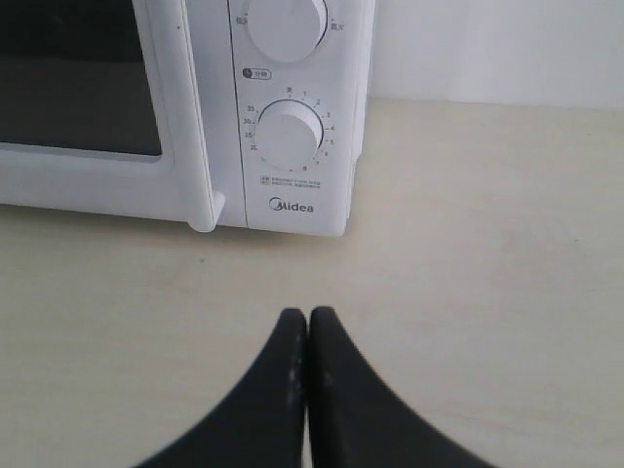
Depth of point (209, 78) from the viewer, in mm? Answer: About 313 mm
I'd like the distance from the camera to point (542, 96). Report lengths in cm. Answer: About 60.1 cm
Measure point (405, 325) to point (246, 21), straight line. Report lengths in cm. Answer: About 22.0 cm
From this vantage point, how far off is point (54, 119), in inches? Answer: About 14.0 in
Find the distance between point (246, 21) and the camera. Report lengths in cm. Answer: About 28.7 cm
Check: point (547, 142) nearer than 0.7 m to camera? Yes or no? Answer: Yes
